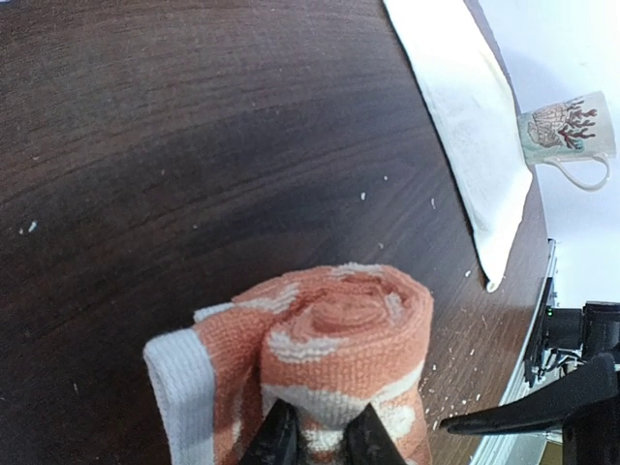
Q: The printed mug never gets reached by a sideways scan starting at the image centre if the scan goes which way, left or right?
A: Left
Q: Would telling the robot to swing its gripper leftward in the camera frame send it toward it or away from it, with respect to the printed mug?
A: Away from it
